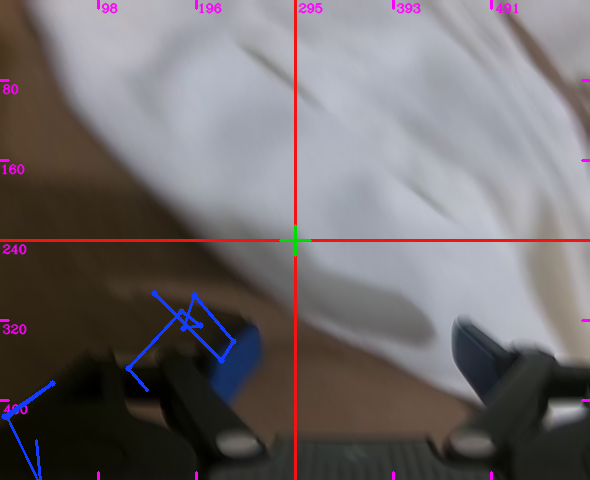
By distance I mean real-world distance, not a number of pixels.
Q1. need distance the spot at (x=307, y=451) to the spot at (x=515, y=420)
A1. Best guess: 4.0 centimetres.

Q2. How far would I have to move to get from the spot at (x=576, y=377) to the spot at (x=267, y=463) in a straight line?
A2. They're about 7.4 centimetres apart.

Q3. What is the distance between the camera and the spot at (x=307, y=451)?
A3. The camera is 6.2 centimetres from the spot at (x=307, y=451).

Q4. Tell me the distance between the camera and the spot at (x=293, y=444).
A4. The depth is 6.3 centimetres.

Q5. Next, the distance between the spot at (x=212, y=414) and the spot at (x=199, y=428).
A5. roughly 0.5 centimetres

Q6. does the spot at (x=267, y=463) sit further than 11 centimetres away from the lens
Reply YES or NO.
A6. NO.

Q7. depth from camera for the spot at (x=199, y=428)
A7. Around 6.9 centimetres.

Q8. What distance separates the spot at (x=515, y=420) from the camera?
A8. It's about 6.2 centimetres away.

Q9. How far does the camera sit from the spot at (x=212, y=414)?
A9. Its depth is about 7.3 centimetres.

